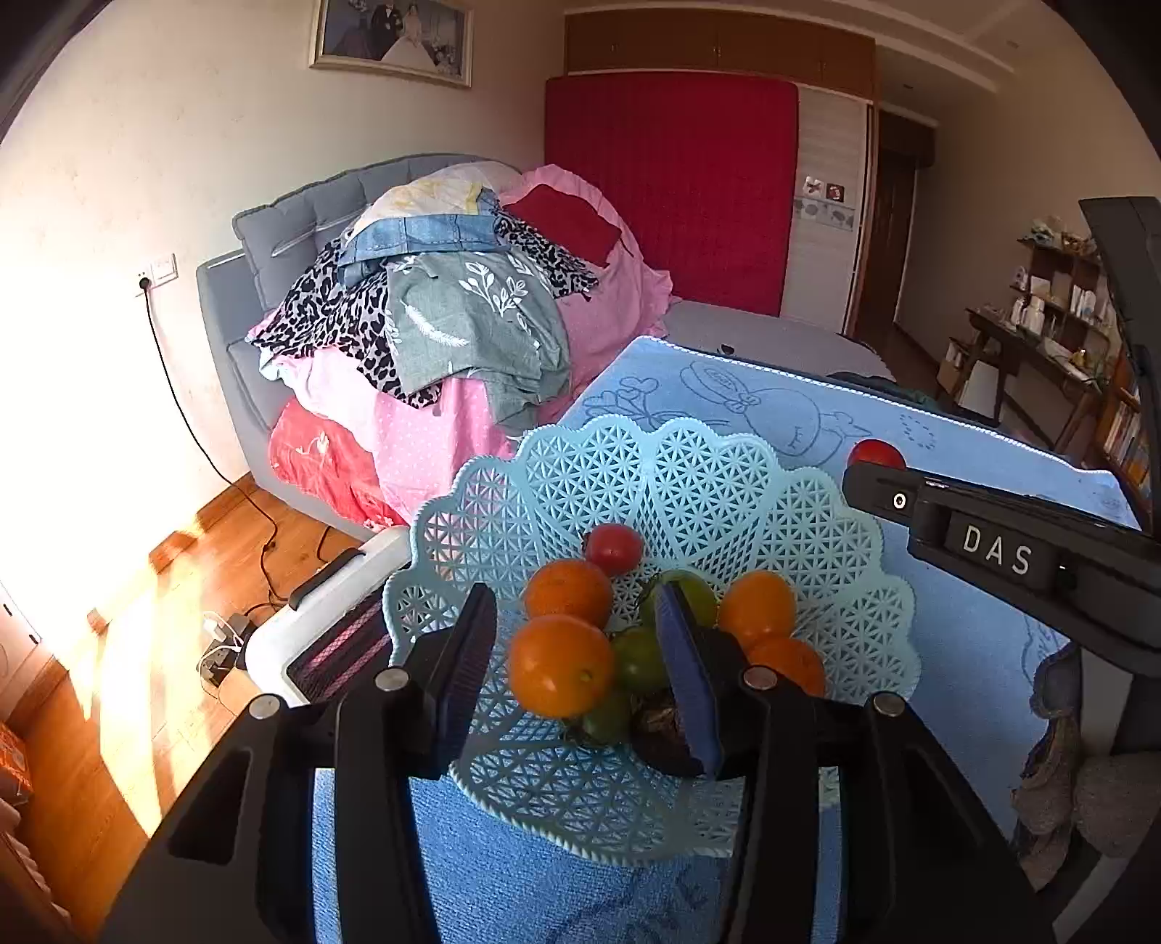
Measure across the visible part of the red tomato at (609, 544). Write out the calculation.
Actual size ≈ 2.8 cm
Opposite edges: (592, 531), (637, 566)
Size in pixels = √((637 - 592)² + (566 - 531)²) = 57 px
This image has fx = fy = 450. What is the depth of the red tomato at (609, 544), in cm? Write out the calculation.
Depth = focal length × actual size / size in pixels = 450 × 2.8 / 57 = 22.1 cm
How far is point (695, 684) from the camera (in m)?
0.078
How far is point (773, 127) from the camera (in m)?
1.982
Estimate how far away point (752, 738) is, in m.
0.062
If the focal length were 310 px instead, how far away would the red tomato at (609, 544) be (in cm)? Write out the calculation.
Depth = focal length × actual size / size in pixels = 310 × 2.8 / 57 = 15.2 cm
